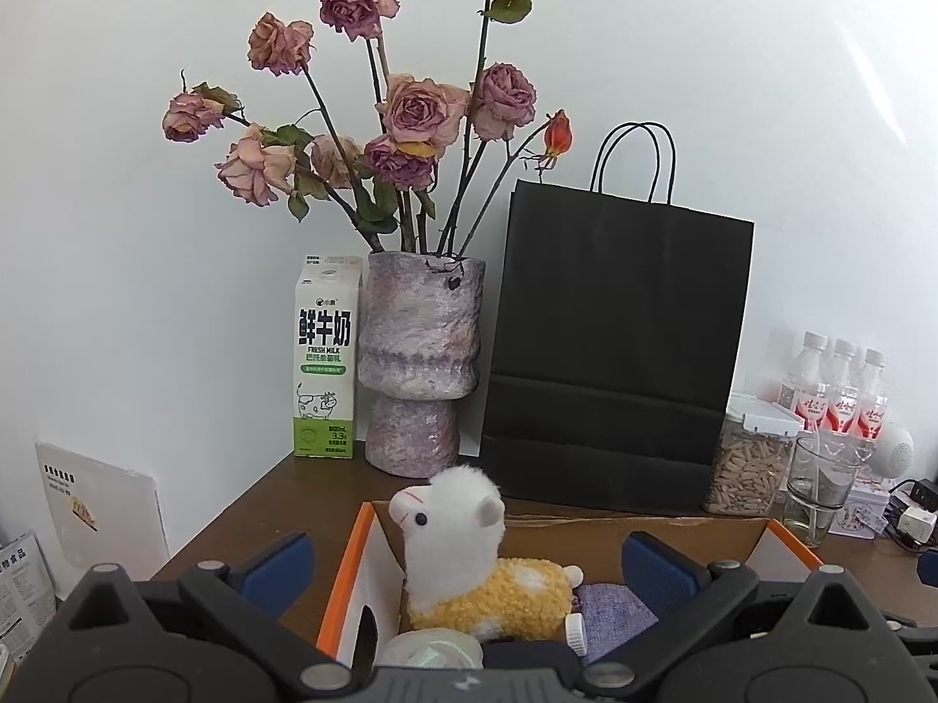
What would a ruler say the milk carton at (330,280) is, lengthwise? [cm] A rough figure will do. Return JSON.
Answer: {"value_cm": 23}
Please identify which of the purple cloth and the black paper bag is nearest the camera. Return JSON.
Answer: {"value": "purple cloth"}
How far is the milk carton at (330,280) from me, looking through this camera? [cm] A rough figure will do. Return JSON.
Answer: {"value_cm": 50}
